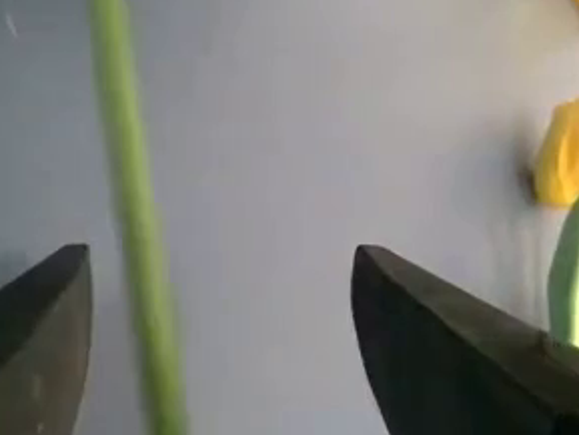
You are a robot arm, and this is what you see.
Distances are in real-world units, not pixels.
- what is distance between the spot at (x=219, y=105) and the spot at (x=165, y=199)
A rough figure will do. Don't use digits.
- Thirty-one millimetres
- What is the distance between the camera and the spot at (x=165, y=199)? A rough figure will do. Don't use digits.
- One hundred forty millimetres
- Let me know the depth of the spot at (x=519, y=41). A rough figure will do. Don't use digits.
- Three hundred four millimetres
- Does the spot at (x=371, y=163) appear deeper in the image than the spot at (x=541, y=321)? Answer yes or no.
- No
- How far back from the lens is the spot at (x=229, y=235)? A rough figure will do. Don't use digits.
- One hundred fifty-two millimetres
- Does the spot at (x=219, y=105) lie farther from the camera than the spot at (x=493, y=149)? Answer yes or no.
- No
